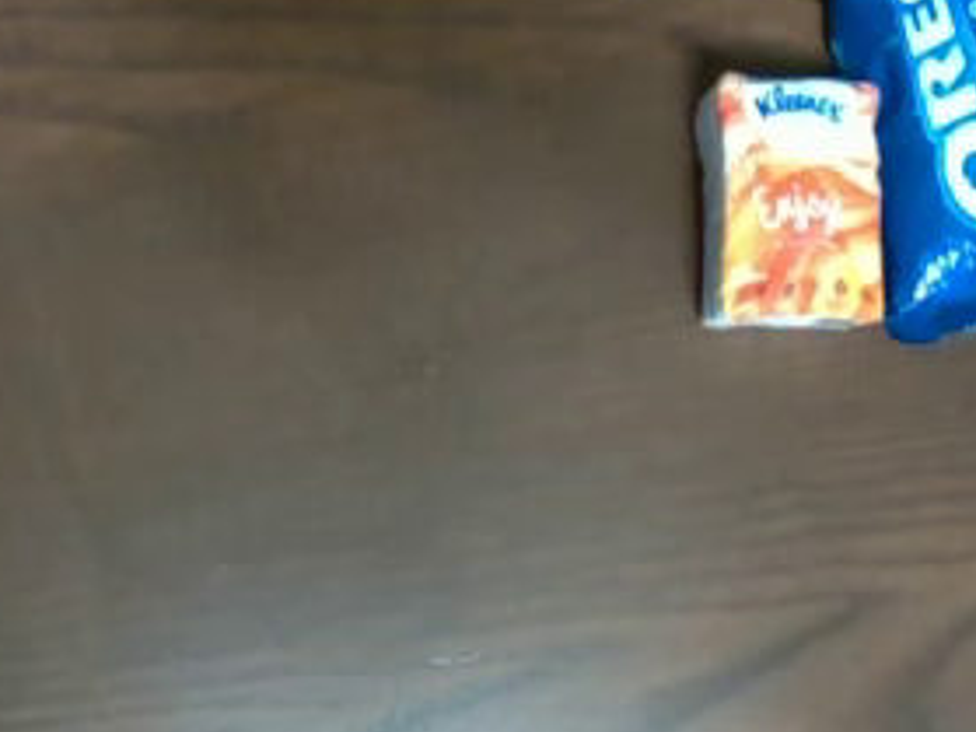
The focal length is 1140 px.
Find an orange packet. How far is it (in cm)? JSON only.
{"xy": [781, 131], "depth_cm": 33.3}
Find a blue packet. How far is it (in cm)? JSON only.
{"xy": [932, 19], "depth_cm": 33.9}
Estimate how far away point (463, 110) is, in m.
0.352
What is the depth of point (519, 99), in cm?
35.5
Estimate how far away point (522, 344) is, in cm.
35.8
